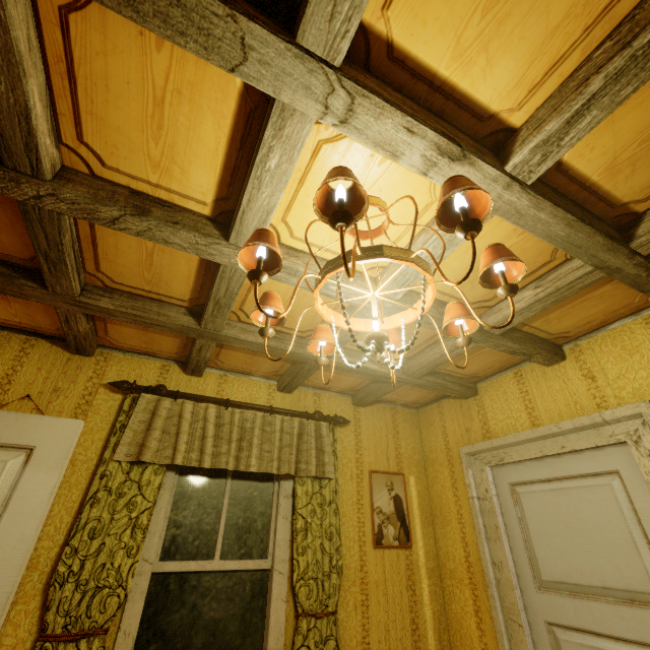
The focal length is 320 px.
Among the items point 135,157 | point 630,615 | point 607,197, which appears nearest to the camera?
point 135,157

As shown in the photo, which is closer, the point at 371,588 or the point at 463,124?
the point at 463,124

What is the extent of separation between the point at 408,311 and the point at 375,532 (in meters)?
2.46

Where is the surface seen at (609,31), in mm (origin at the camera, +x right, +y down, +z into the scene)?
(855, -879, 975)

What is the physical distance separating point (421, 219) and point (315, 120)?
710 mm

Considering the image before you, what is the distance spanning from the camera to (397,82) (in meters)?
1.09

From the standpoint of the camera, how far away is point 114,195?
1396 mm

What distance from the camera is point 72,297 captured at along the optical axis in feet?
6.33

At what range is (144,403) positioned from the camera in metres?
2.45

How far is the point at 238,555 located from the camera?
248cm

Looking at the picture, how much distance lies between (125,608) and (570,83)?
3.38 metres

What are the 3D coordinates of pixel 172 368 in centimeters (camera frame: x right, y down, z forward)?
(-133, 38, 284)

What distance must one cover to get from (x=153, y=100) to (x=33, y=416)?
1561 millimetres

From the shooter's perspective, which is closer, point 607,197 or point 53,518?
point 607,197

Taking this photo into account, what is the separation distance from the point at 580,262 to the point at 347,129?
4.79 feet

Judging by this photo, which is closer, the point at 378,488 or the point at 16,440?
the point at 16,440

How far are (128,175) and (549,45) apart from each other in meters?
1.60

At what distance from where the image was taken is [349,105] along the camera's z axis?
3.41 ft

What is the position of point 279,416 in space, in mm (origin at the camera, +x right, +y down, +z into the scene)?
(-402, 818, 2893)

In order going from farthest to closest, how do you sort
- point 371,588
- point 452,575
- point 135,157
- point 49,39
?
point 452,575 → point 371,588 → point 135,157 → point 49,39

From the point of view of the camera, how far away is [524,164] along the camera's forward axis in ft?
3.96

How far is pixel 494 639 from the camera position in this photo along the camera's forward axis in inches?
97.3

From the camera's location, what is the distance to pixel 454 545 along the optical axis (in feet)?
9.75
